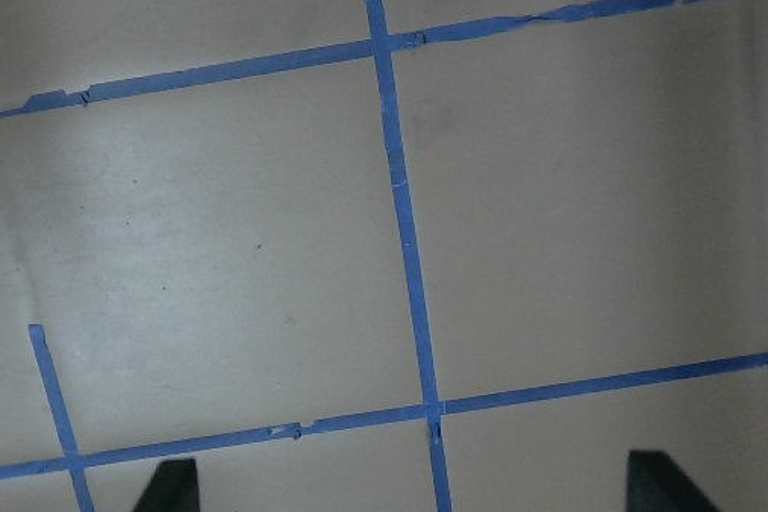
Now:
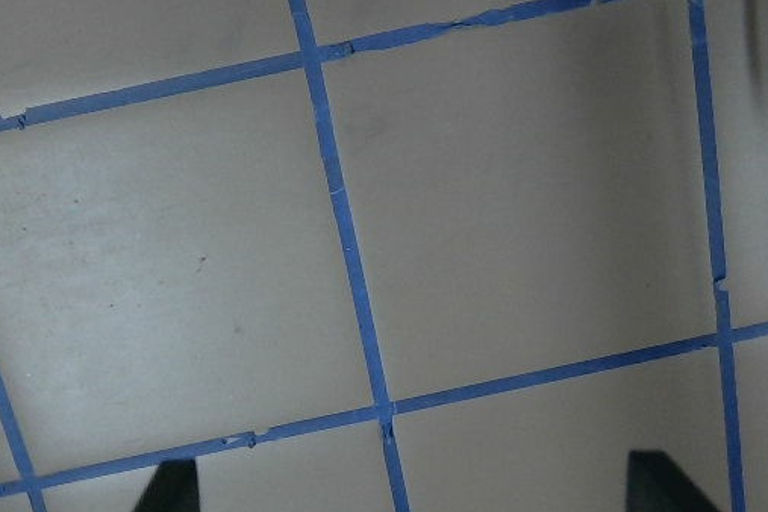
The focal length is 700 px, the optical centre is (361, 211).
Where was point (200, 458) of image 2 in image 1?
[243, 447]
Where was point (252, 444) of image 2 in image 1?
[297, 436]
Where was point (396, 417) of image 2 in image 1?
[444, 417]
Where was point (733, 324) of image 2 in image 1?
out of view
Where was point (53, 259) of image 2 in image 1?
[109, 239]
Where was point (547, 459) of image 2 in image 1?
[596, 469]
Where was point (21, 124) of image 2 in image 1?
[85, 101]
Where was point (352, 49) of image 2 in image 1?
[424, 39]
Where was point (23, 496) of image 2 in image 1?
[65, 474]
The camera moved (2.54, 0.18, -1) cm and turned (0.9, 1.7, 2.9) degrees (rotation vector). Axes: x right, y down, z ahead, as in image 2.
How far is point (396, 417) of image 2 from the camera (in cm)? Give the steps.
Same point in image 1: (444, 417)
Lens distortion: small
Corrected for the turn = (444, 417) rotated by (-0.9, -1.7, -2.9) degrees = (434, 424)
Disparity in x = 434 − 396 = 38 px
Pixels from centre = 434 − 361 = 73 px
Depth = (focal length × move right − pixels from centre × move ahead) ÷ disparity = (700 × 2.54 − 73 × (-1)) ÷ 38 = (1778 − (-73)) ÷ 38 = 1851 ÷ 38 = 48.7 cm
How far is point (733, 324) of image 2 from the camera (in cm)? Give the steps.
Same point in image 1: out of view, so can't triangulate
Depth by eye ≈ 47.9 cm
